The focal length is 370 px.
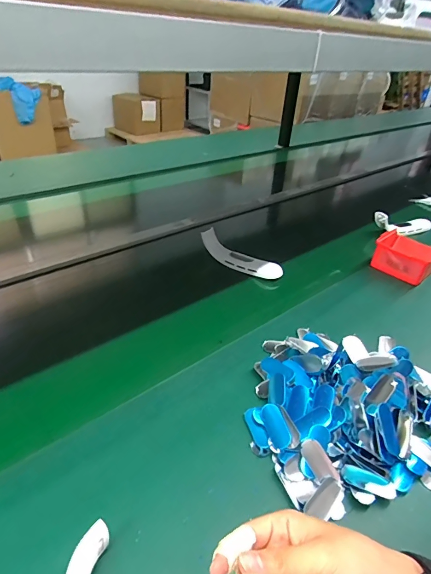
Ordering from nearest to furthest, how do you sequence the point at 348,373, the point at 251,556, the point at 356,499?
the point at 251,556 → the point at 356,499 → the point at 348,373

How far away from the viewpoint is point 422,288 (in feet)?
2.463

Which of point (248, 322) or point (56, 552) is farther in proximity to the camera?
point (248, 322)

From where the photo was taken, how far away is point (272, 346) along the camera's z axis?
597 millimetres

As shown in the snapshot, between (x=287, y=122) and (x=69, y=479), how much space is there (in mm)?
1592

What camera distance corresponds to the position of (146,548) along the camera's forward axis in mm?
365

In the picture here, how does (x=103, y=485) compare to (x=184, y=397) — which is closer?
(x=103, y=485)

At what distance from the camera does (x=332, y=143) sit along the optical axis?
99.55 inches

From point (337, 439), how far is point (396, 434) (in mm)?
72

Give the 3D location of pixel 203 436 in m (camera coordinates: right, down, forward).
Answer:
(-0.015, 0.194, 0.477)

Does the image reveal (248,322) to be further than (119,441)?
Yes

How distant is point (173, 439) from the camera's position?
1.551 feet

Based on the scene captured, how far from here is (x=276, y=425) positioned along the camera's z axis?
0.463m

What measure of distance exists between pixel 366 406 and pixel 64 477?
37.7 centimetres

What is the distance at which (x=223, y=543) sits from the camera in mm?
258

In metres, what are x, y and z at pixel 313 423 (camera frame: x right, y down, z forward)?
(0.118, 0.164, 0.442)

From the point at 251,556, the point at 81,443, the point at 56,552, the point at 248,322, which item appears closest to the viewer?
the point at 251,556

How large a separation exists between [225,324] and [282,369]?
0.584ft

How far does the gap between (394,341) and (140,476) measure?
1.508 ft

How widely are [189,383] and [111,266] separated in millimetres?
666

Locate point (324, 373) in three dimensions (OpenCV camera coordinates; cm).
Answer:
(15.2, 12.1, 51.4)

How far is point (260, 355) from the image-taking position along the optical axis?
1.914 feet

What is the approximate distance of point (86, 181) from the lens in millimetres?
1352
